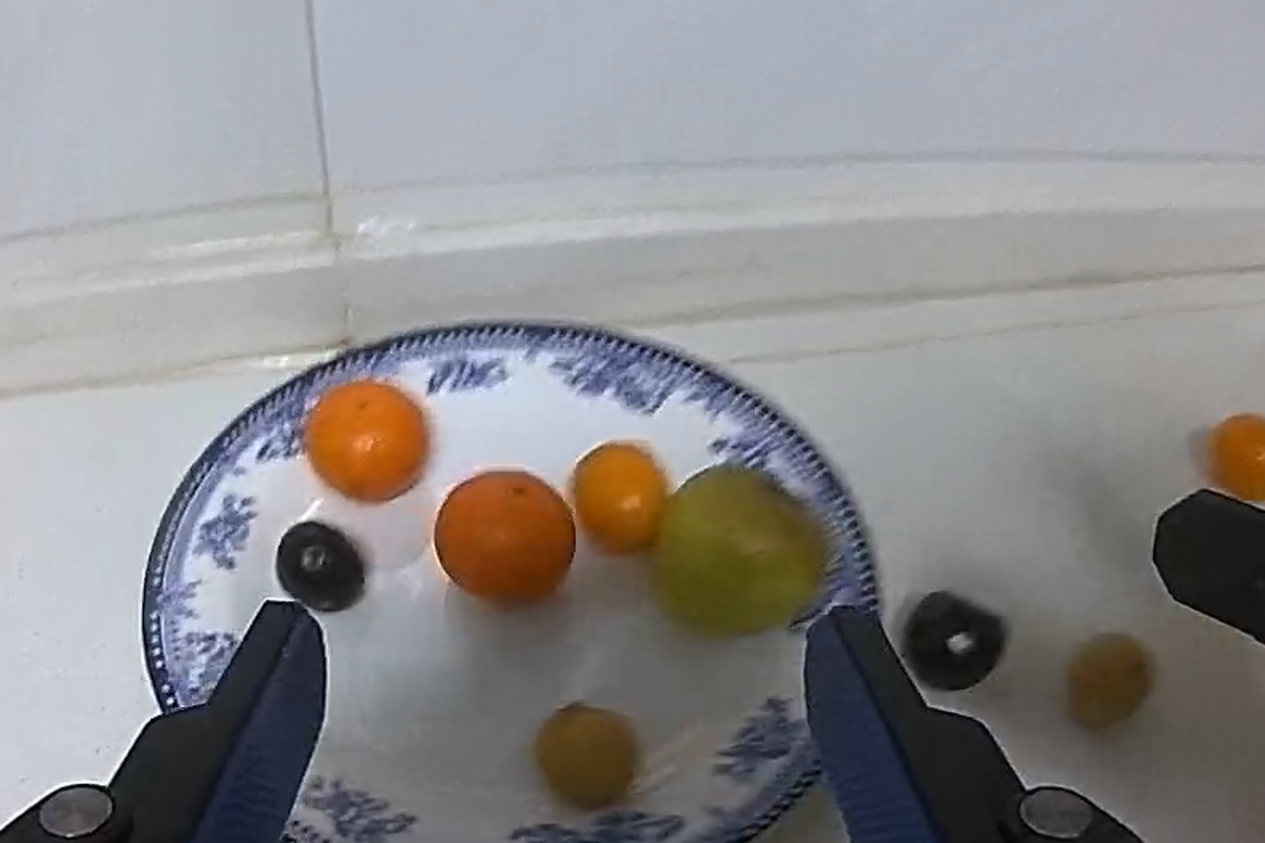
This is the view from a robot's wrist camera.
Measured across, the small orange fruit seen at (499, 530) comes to 4.0 cm.
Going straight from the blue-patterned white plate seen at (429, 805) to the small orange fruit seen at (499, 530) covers 7.9 cm.
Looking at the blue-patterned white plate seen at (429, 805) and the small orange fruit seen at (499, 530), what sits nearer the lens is the blue-patterned white plate.
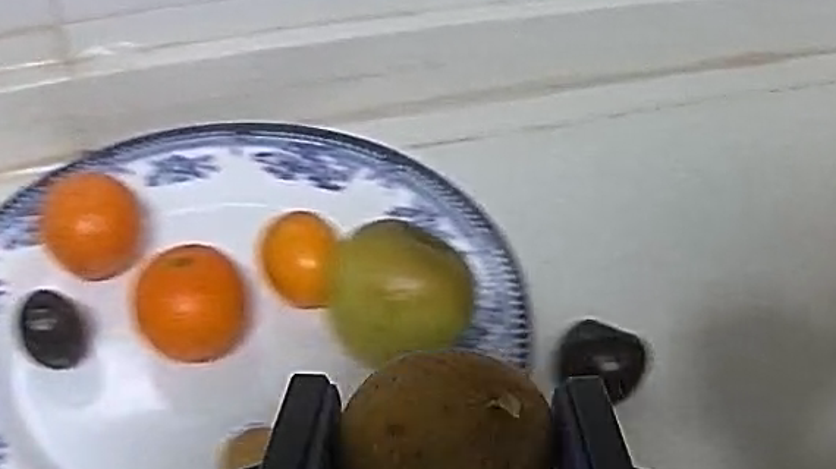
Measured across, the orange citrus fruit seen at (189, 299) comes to 3.9 cm.
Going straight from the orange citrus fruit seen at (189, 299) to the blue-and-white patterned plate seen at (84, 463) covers 6.5 cm.
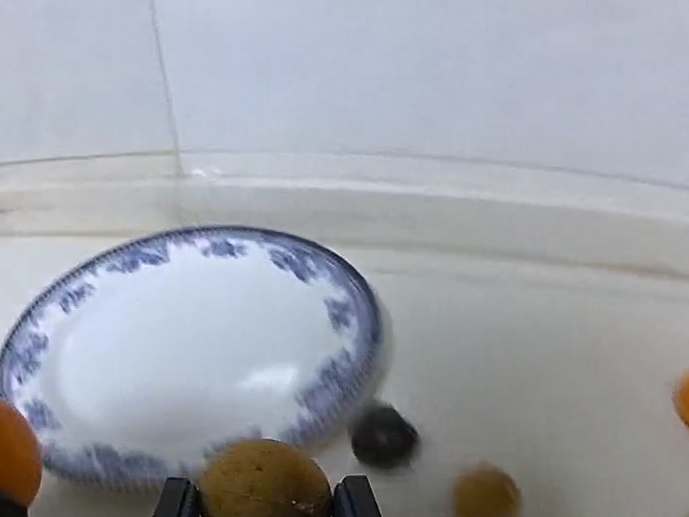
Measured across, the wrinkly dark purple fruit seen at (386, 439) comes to 2.9 cm.
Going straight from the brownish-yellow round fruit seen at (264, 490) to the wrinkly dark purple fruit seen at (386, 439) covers 14.2 cm.
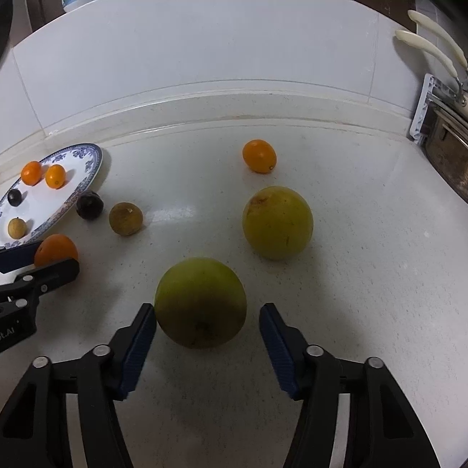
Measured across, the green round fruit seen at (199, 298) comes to 4.5 cm.
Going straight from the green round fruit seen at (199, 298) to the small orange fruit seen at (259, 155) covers 15.9 cm.
